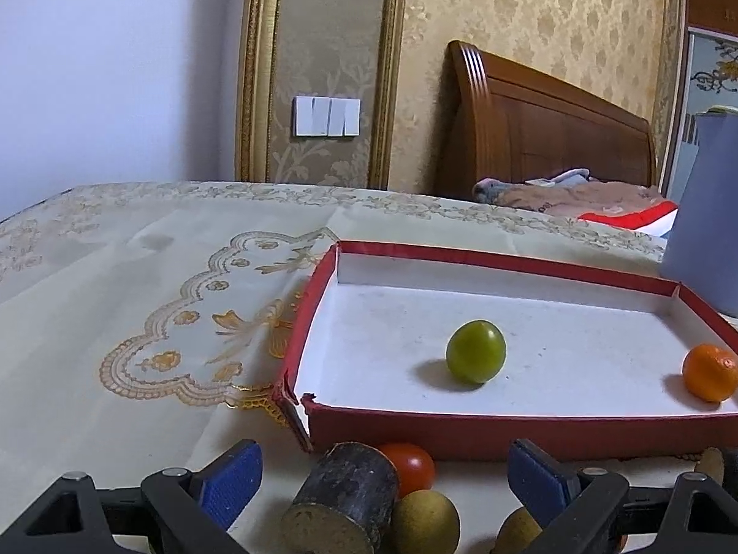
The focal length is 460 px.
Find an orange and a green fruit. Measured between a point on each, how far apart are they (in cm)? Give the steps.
Orange: at (710, 373), depth ≈ 24.6 cm
Green fruit: at (476, 353), depth ≈ 24.3 cm
Offset across the image ≈ 16.5 cm
Depth offset = 24.6 − 24.3 = 0.3 cm
Distance = √(offset across the image² + depth offset²) = √(16.5² + 0.3²) = 16.5 cm
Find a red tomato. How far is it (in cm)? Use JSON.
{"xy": [410, 466], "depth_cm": 17.0}
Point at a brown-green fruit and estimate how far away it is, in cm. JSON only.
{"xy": [427, 529], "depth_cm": 14.6}
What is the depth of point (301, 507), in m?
0.141
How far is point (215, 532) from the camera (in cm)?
7.2
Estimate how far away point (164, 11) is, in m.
0.664
